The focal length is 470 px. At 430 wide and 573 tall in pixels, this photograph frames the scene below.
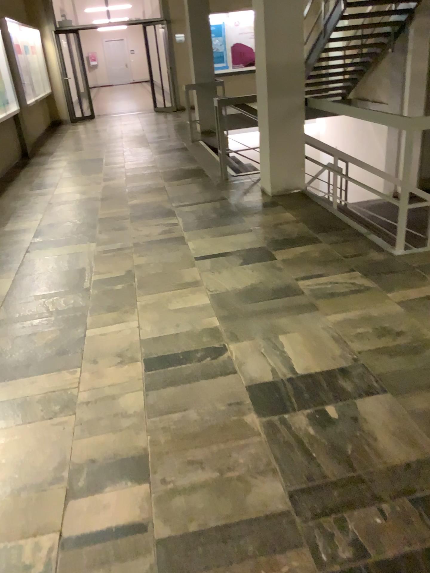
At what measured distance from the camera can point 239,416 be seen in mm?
1981

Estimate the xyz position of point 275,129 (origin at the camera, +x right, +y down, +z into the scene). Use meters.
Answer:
(0.61, -1.49, 4.68)

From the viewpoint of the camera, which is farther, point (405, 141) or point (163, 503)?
point (405, 141)

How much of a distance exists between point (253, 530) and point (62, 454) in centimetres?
83

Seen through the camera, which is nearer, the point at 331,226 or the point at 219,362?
the point at 219,362

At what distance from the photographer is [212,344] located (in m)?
2.50

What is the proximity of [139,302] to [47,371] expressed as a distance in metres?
0.77

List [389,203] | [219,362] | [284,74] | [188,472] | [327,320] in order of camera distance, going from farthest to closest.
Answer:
[284,74]
[389,203]
[327,320]
[219,362]
[188,472]

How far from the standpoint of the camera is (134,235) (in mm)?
4141

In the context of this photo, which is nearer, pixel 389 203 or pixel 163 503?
pixel 163 503

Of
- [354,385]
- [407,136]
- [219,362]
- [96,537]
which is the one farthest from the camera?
[407,136]

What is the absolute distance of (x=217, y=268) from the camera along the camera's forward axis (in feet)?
11.0

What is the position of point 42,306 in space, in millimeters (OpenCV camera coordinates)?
(-1114, 172, 3082)

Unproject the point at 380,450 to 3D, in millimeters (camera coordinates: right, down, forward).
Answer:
(612, 623, 1742)

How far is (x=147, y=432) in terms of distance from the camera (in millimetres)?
1954

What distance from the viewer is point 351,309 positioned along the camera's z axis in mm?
2678

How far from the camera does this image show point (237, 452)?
5.91 feet

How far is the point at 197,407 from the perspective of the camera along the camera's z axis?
2.06m

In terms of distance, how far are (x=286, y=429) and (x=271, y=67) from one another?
3.70 meters

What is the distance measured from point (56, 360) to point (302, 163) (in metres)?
3.28

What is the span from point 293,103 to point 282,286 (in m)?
2.36

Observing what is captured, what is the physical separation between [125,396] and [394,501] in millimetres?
1196

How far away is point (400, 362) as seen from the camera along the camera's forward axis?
7.23 ft
